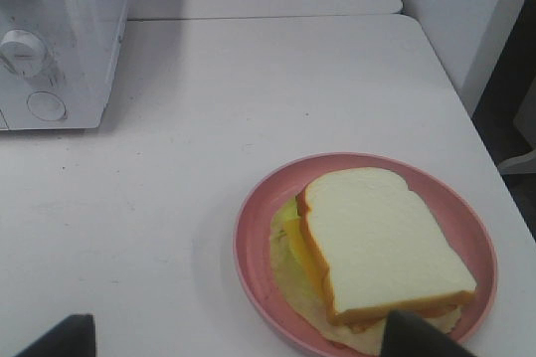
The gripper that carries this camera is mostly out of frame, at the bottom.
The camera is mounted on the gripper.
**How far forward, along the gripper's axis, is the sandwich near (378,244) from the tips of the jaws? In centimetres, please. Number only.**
23.5

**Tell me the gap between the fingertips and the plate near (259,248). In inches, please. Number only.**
11.7

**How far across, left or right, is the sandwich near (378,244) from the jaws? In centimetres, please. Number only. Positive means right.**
+10.9

